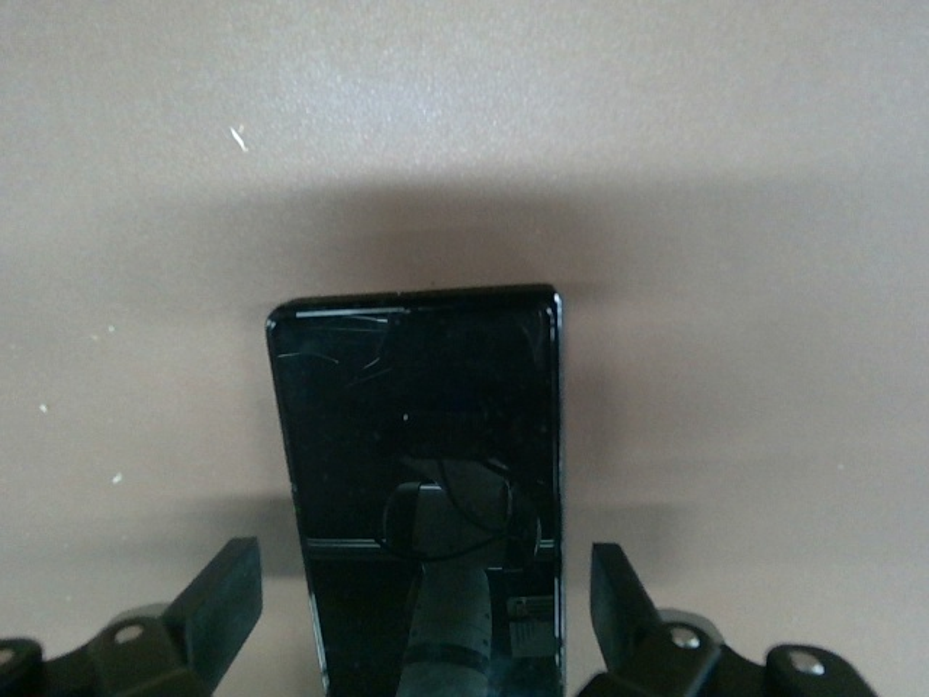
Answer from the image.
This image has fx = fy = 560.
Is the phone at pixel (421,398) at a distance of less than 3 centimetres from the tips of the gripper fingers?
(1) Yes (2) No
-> (2)
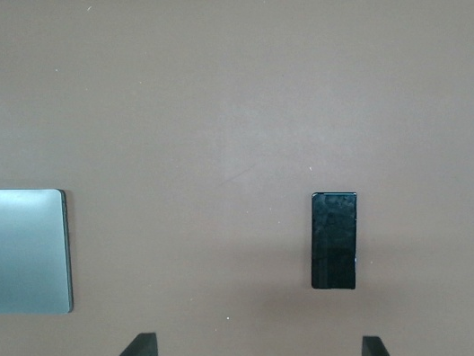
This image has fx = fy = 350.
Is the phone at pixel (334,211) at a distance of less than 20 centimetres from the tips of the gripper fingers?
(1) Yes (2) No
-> (2)
